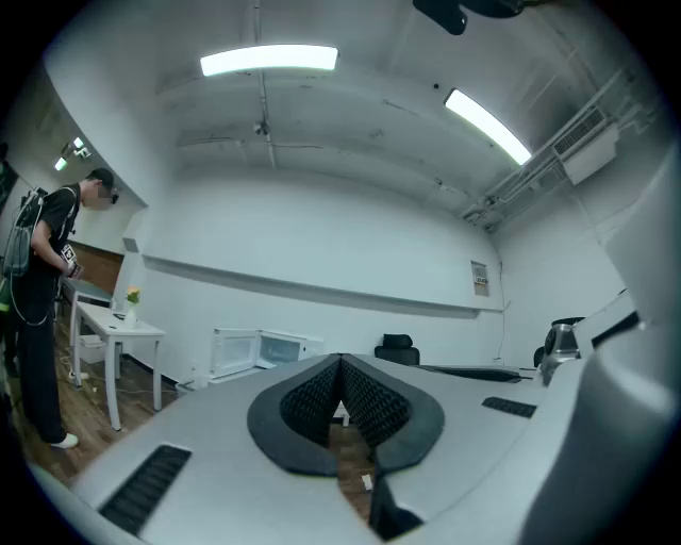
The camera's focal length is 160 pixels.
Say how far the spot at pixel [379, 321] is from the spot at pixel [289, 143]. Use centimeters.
Straight line: 243.9 centimeters.

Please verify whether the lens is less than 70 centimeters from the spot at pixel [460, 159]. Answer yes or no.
no

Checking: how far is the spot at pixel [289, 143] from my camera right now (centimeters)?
That's 160.9 centimeters.

